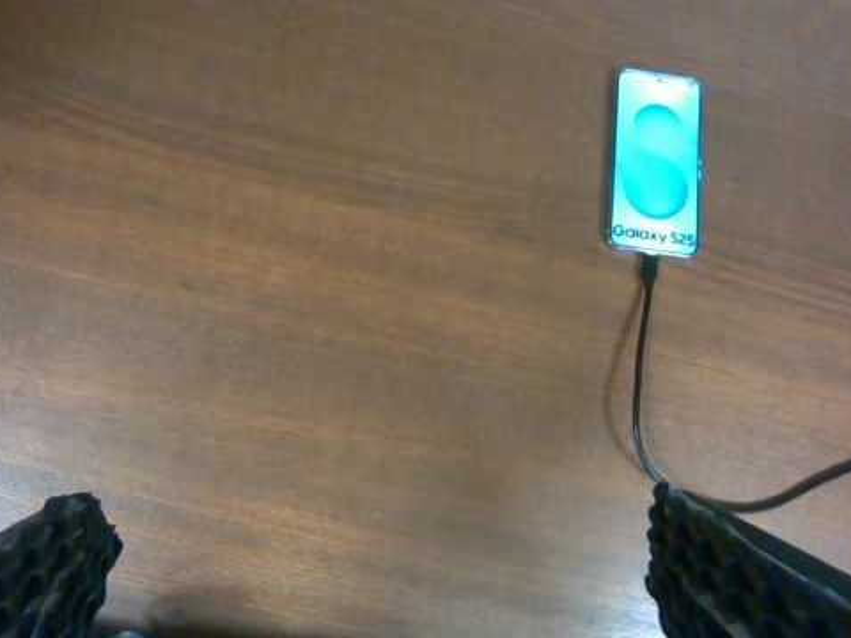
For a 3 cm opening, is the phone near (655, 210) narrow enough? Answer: nope
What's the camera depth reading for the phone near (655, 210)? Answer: 43.7 cm
